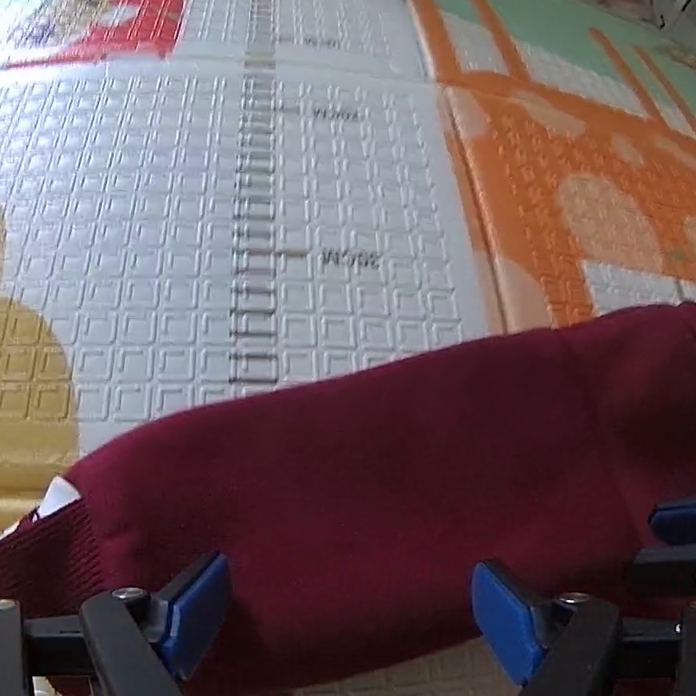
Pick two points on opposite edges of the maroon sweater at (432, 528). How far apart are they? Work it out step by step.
Real size ≈ 11.2 cm
Edge pixels: (395, 361), (458, 644)
Size in pixels = √((458 − 395)² + (644 − 361)²) = 290 px
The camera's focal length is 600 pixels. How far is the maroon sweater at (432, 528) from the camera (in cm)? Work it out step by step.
Depth = focal length × real size ÷ size in pixels = 600 × 11.2 ÷ 290 = 23.2 cm
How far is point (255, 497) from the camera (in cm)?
19.9
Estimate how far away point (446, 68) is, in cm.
38.9
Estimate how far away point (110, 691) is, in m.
0.070
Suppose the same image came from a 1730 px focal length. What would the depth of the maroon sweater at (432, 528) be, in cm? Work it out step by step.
Depth = focal length × real size ÷ size in pixels = 1730 × 11.2 ÷ 290 = 66.8 cm
